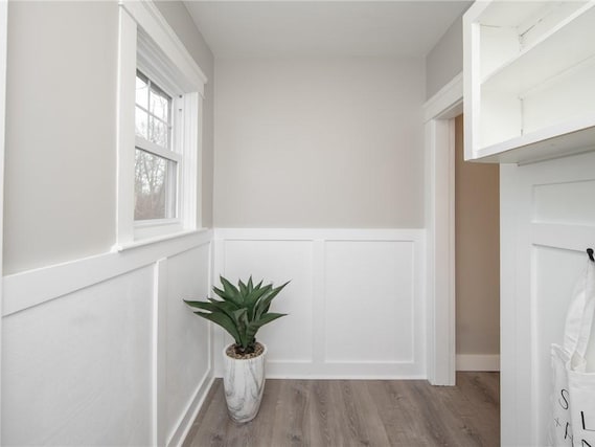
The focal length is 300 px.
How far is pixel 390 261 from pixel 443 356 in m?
0.76

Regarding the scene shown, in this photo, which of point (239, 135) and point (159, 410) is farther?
point (239, 135)

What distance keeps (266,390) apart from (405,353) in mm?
1047

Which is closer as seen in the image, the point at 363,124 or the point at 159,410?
the point at 159,410

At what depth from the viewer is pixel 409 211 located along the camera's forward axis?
225 centimetres

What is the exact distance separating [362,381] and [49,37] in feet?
7.96

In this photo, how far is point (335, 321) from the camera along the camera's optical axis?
2247mm

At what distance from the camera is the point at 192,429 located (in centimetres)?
167

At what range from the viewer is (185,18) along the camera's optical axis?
1.71m

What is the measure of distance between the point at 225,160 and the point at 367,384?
193 cm

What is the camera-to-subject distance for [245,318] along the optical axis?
5.82ft

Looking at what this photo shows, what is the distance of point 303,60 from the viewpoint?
87.8 inches

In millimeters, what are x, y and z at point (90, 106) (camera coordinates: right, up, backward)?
(-654, 370, -963)

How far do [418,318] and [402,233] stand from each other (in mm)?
645

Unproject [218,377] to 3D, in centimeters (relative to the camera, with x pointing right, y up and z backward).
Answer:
(-59, -114, -224)

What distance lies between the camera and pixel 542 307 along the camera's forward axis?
1.08m

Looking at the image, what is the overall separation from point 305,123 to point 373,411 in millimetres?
1980

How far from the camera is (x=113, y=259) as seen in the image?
106cm

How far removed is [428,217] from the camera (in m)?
2.20

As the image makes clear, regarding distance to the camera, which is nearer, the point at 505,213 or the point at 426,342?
the point at 505,213

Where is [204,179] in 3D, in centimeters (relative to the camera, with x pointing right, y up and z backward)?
(-63, 30, -205)
